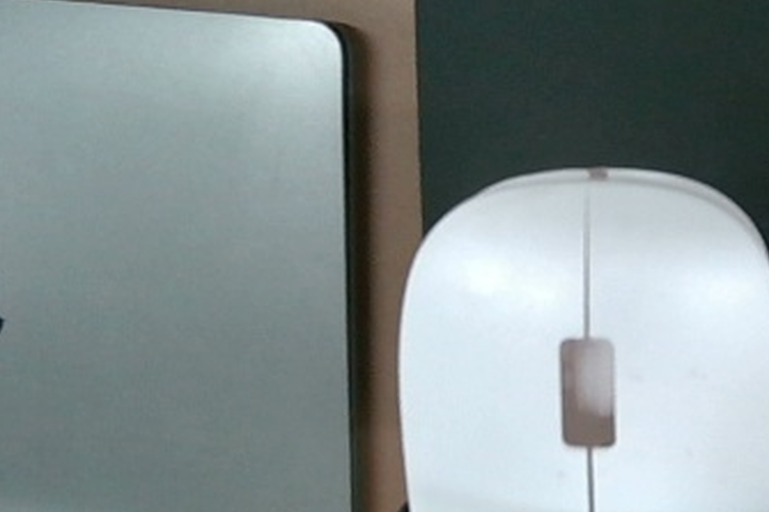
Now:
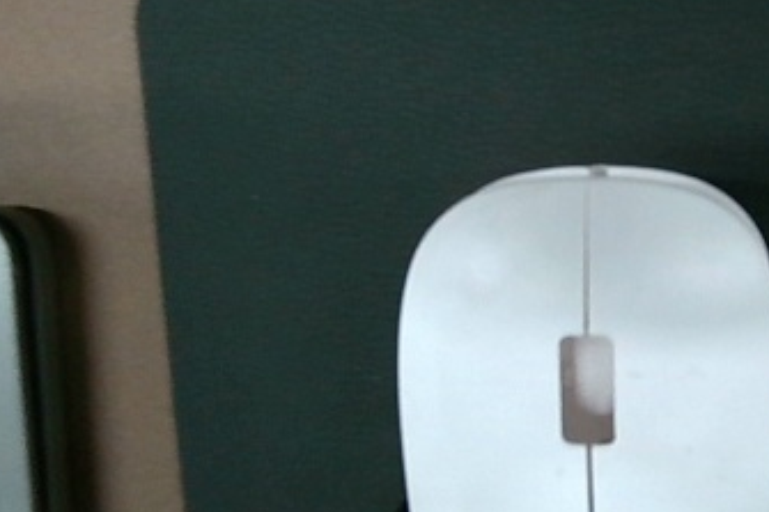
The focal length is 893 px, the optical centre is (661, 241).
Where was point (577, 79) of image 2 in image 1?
out of view
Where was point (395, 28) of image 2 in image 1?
out of view
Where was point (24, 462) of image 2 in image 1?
[342, 172]
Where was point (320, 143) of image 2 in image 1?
out of view
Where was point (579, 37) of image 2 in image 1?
out of view
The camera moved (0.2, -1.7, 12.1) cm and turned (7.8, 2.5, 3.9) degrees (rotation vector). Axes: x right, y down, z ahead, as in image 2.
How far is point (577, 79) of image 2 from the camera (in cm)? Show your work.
Match in image 1: out of view, so can't triangulate
Estimated depth ≈ 16.0 cm
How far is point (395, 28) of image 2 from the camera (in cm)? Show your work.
Match in image 1: out of view, so can't triangulate
Estimated depth ≈ 16.2 cm
